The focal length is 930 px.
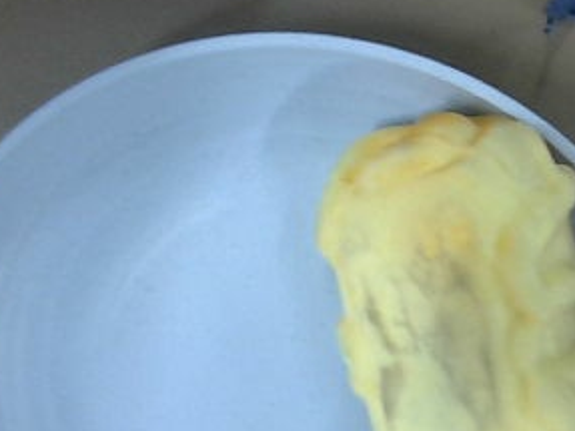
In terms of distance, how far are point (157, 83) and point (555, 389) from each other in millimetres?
118

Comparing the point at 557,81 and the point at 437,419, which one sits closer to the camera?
the point at 437,419

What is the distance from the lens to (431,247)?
0.203 m

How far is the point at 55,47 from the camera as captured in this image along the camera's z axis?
0.797 feet

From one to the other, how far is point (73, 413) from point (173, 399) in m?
0.029

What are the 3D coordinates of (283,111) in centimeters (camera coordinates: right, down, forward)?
(-0.1, -2.6, 23.6)

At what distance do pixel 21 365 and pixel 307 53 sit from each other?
12.0 centimetres

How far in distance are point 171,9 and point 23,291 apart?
0.085 metres

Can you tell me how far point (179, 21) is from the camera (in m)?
0.237

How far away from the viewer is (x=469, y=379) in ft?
0.671

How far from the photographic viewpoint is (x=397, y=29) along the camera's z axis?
0.755 feet

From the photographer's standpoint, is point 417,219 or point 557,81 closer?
point 417,219

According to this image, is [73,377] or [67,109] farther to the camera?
[73,377]

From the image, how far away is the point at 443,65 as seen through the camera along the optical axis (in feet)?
0.757

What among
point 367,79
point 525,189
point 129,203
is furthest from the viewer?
point 129,203

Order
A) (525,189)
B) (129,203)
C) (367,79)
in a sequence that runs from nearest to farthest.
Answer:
(525,189) → (367,79) → (129,203)

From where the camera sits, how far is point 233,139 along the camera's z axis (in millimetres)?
241

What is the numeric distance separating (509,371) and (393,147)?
0.186 feet

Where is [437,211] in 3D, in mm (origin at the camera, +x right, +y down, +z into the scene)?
(33, -1, 202)

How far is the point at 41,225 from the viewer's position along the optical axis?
9.89 inches

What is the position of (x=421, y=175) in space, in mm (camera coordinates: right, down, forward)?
(29, -9, 202)

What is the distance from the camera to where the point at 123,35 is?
0.240 meters

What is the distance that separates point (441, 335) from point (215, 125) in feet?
0.261
